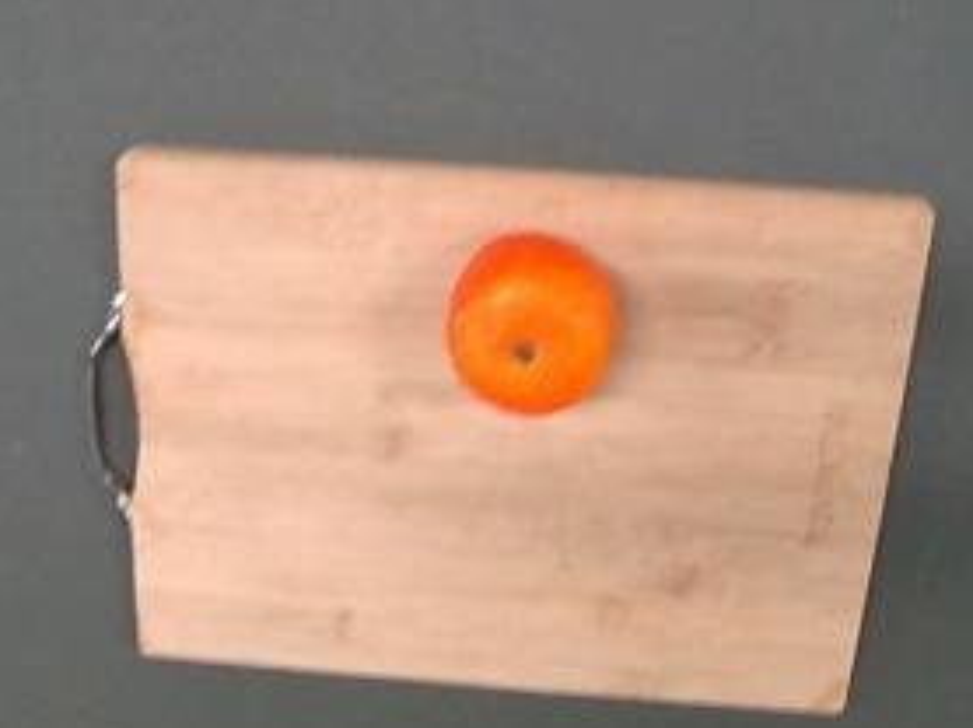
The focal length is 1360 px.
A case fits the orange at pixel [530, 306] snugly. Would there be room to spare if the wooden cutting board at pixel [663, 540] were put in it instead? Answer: no
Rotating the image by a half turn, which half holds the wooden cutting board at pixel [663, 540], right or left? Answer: left
